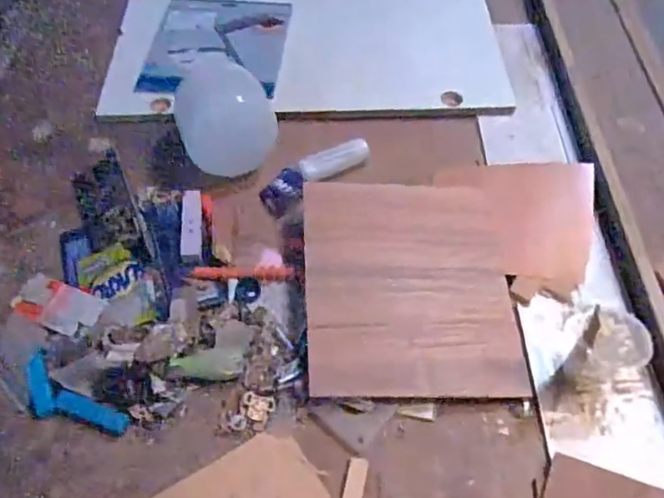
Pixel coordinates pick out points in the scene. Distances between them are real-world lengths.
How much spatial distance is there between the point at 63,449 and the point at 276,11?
80.5 cm

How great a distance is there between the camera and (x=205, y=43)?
100.4 cm

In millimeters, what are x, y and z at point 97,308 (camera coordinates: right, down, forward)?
(-289, 74, 707)

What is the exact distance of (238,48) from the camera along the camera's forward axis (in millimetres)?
1009

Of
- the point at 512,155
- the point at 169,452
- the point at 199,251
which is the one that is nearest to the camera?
the point at 169,452

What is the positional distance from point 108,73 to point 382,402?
0.697 m

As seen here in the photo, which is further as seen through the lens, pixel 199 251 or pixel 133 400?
pixel 199 251

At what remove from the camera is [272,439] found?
64.3 centimetres

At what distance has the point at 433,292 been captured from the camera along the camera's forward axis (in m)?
0.713

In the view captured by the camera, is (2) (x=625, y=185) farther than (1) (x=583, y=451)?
Yes

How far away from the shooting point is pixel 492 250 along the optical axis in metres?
0.760

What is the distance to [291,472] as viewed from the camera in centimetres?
62.7

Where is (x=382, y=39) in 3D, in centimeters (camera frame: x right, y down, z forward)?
(8.6, -36.3, 102.5)

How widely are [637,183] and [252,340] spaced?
1.840ft

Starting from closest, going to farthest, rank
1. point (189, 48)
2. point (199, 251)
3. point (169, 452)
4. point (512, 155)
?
point (169, 452) < point (199, 251) < point (512, 155) < point (189, 48)

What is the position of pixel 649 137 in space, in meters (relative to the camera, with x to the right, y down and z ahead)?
(0.459, -0.162, 0.877)

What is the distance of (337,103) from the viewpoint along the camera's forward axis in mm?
944

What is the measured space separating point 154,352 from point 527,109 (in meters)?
0.671

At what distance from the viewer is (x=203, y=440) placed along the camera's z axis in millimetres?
638

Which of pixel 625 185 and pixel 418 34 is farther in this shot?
pixel 418 34

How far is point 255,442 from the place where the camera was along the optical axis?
64.0cm

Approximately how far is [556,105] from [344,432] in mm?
619

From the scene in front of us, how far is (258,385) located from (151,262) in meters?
0.212
